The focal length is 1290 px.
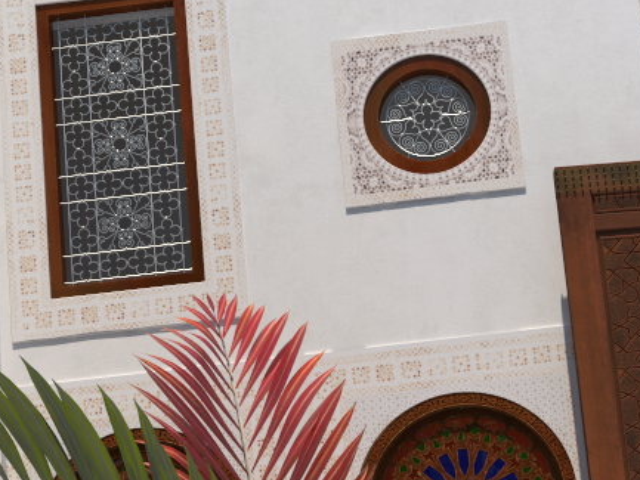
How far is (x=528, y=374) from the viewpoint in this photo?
3.80 metres

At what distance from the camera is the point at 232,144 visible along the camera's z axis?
13.9ft

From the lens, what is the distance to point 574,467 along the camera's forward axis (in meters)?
3.68

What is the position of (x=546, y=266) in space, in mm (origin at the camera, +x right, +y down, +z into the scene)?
(674, 72, 3926)

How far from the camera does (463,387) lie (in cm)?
382

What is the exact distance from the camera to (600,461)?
3560mm

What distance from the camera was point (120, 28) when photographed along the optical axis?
720 cm

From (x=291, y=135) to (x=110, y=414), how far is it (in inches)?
75.2

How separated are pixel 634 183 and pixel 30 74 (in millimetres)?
1922

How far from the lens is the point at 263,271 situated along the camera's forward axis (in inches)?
160

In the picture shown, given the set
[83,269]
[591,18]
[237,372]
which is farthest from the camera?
[83,269]

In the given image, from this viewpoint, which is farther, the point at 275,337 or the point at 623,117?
the point at 623,117

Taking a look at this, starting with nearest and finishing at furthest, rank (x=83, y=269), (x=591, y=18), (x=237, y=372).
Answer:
(x=237, y=372) < (x=591, y=18) < (x=83, y=269)

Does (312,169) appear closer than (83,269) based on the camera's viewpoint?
Yes

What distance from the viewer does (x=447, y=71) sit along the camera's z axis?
4213 millimetres

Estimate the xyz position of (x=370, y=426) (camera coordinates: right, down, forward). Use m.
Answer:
(0.14, 0.54, 3.82)

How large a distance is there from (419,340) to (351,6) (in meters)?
1.11

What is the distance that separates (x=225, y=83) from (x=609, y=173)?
1.24 metres

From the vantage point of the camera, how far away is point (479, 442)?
3.77 m

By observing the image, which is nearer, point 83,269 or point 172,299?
point 172,299

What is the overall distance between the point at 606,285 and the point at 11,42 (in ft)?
6.71

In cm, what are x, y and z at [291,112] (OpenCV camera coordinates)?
(-8, -38, 424)

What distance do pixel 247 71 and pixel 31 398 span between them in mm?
1214
